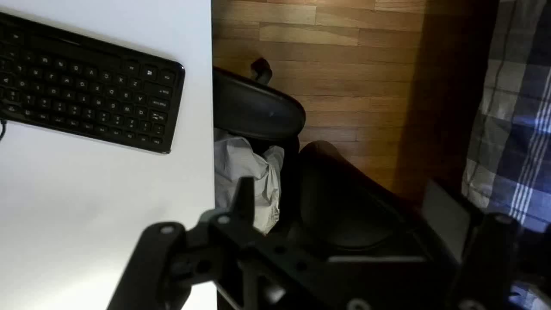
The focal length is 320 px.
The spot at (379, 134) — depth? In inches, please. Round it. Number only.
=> 53
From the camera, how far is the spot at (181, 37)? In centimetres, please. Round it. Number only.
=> 45
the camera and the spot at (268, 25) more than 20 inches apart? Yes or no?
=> Yes.
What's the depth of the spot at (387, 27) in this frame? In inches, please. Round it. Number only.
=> 47
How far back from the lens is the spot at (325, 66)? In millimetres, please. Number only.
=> 1198
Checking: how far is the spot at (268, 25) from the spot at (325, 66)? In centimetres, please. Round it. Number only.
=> 26
